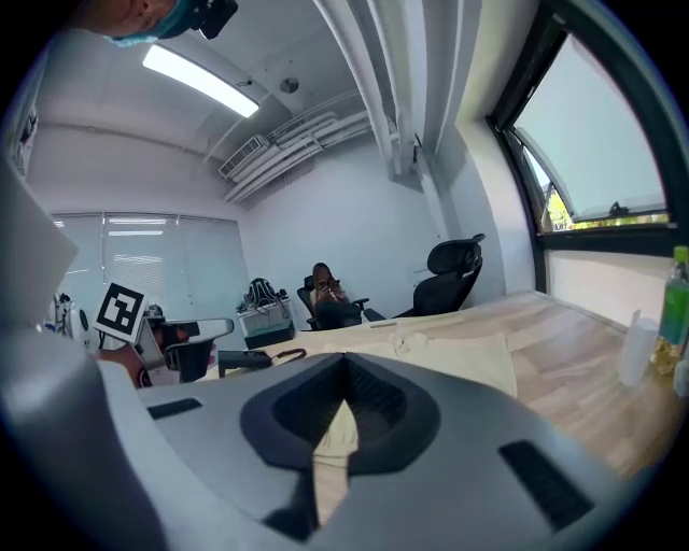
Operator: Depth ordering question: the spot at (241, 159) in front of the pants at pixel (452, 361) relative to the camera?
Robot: no
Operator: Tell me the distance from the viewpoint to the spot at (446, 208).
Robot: The spot at (446, 208) sits about 1.39 m away.
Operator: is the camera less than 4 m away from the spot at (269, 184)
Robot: yes
